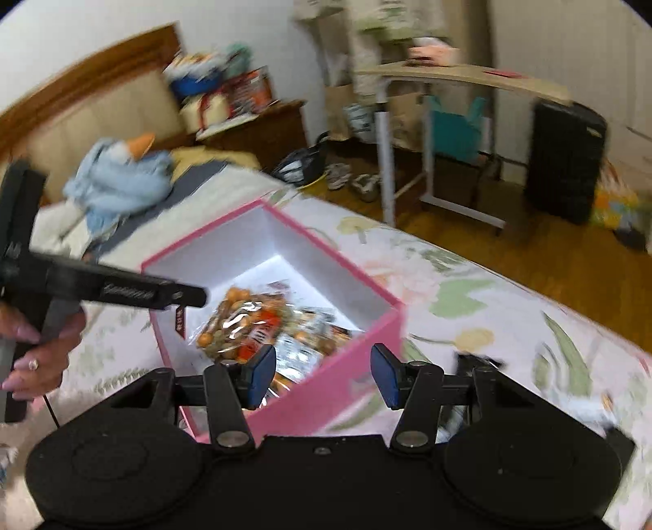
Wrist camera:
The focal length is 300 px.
Operator: the depth at the blue plush toy at (118, 179), in mm? No need to be exact.
Robot: 713
Operator: the depth at pixel (346, 49), in mm? No need to be exact.
Robot: 1408
Operator: the depth at pixel (553, 276), in mm? No need to be exact.
Robot: 898
Operator: the depth at pixel (525, 374), in mm? No need to be exact.
Robot: 280
Operator: the depth at pixel (99, 257), in mm? No need to be exact.
Robot: 666
